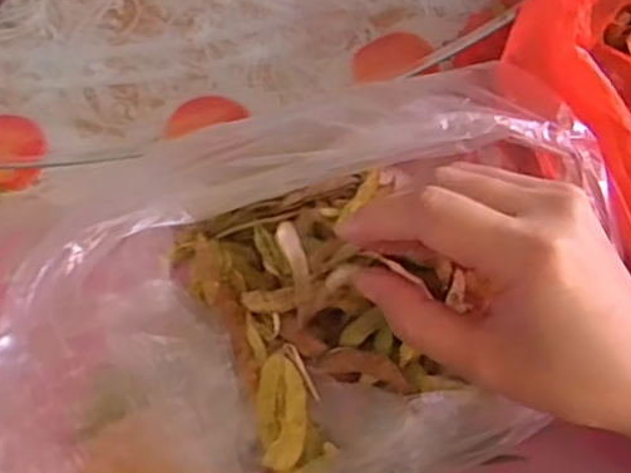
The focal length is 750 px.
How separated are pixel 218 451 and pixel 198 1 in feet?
0.79

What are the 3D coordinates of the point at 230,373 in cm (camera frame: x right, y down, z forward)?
(-3.7, 6.0, 34.6)

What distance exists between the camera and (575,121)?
0.30 metres

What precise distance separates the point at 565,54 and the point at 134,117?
225 millimetres

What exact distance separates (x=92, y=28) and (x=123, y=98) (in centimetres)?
5.1

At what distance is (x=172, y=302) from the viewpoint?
1.136 feet

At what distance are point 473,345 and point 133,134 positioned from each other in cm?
23.0

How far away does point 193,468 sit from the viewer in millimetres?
344

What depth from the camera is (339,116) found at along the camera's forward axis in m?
0.30

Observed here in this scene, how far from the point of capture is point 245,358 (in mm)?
346

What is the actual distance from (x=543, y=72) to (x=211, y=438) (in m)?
0.22

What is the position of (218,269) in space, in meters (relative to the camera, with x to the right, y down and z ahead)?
(-0.043, 0.014, 0.353)

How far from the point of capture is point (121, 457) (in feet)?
1.16

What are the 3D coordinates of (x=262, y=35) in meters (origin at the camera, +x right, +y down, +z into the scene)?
(-0.028, -0.112, 0.412)

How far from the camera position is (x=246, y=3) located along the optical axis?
0.42 metres

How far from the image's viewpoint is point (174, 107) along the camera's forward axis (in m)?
0.40

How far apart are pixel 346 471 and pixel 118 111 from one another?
217 mm

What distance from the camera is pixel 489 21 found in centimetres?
39.2
